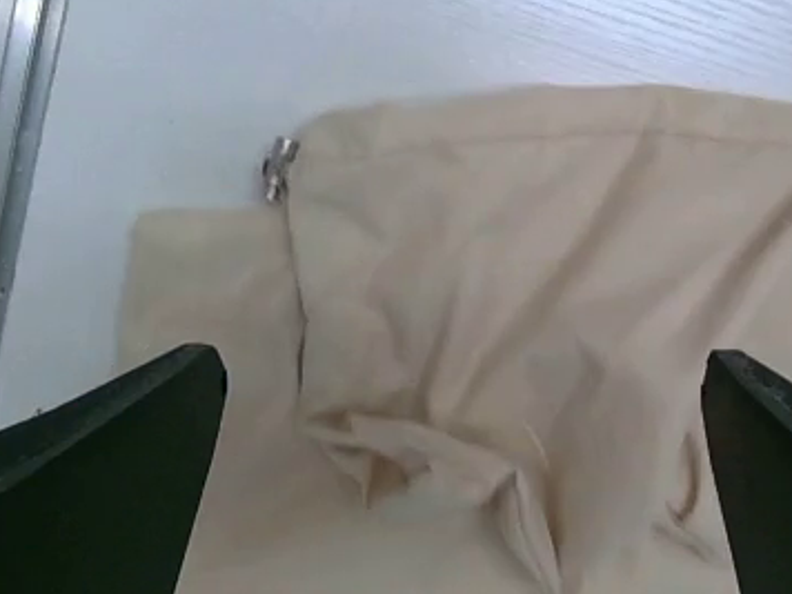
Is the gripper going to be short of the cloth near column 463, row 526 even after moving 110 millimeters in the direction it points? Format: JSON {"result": false}
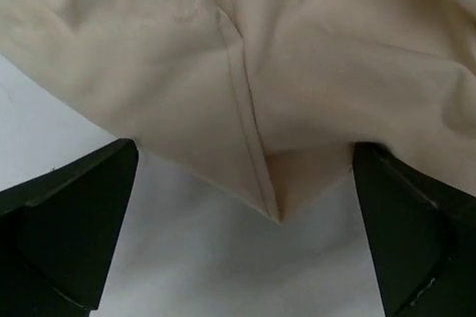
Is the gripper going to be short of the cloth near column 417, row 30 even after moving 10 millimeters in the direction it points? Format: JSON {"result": true}
